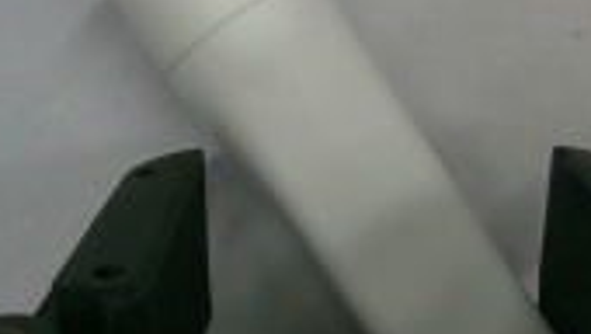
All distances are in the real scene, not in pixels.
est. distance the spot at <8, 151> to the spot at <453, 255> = 6cm
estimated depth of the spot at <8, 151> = 11cm
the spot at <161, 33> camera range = 9cm
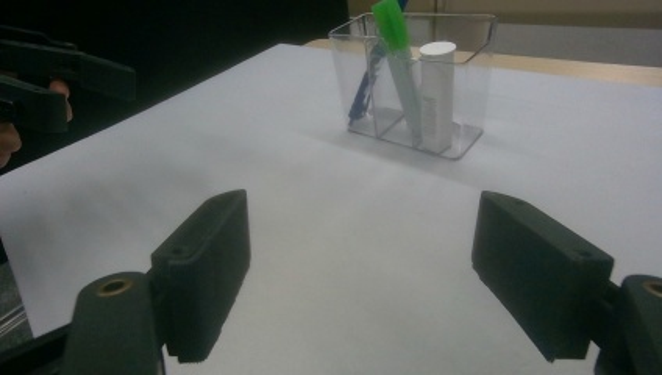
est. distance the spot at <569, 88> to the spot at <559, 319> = 37cm
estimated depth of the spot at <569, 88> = 35cm
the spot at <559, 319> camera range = 7cm
